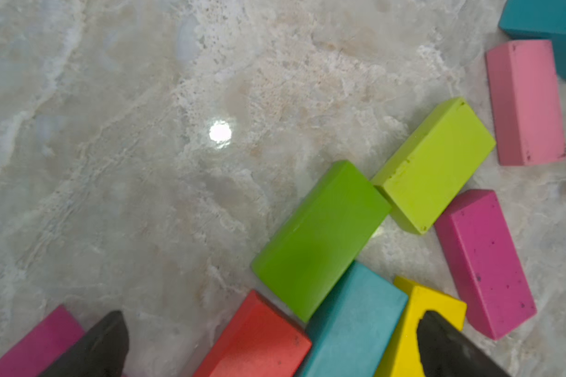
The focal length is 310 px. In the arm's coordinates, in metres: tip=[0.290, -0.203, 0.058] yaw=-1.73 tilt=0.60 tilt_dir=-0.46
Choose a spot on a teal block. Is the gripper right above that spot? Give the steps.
Teal block: at (351, 340)
Where the gripper would land: (256, 282)
Gap right in the picture ≈ 0.040 m
Gap up in the picture ≈ -0.025 m
Picture right, in the arm's axes = (cos(yaw), sin(yaw)) = (cos(-1.73), sin(-1.73)) = (-0.159, -0.987)
Picture up, in the arm's axes = (-sin(yaw), cos(yaw)) = (0.987, -0.159)
Move = gap right × picture right + gap up × picture up = 0.040 × (-0.159, -0.987) + (-0.025) × (0.987, -0.159) = (-0.031, -0.036) m
New position = tip + move = (0.290, -0.203) + (-0.031, -0.036) = (0.259, -0.239) m
Distance to move = √((-0.031)² + (-0.036)²) = 0.048 m
Lined up (within 0.02 m)? 0.048 ≥ 0.02, so no
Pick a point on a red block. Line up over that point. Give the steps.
Red block: at (245, 360)
Where the gripper would land: (256, 282)
Gap right in the picture ≈ -0.006 m
Gap up in the picture ≈ -0.026 m
Picture right, in the arm's axes = (cos(yaw), sin(yaw)) = (cos(-1.73), sin(-1.73)) = (-0.159, -0.987)
Picture up, in the arm's axes = (-sin(yaw), cos(yaw)) = (0.987, -0.159)
Move = gap right × picture right + gap up × picture up = -0.006 × (-0.159, -0.987) + (-0.026) × (0.987, -0.159) = (-0.025, 0.010) m
New position = tip + move = (0.290, -0.203) + (-0.025, 0.010) = (0.265, -0.193) m
Distance to move = √((-0.025)² + 0.010²) = 0.027 m
Already lined up (within 0.02 m)? 0.027 ≥ 0.02, so no
